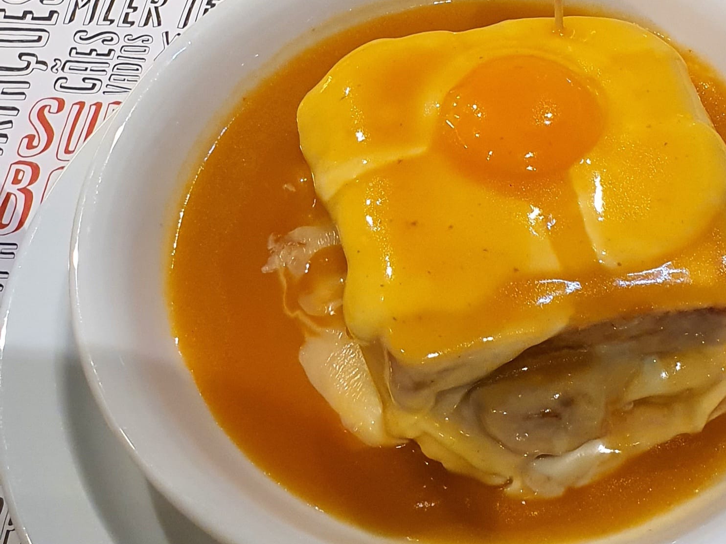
Width-wise, the egg yolk near (522, 117) comes in at 39 mm.
Measured from the camera, the egg yolk near (522, 117) is 350 mm away.
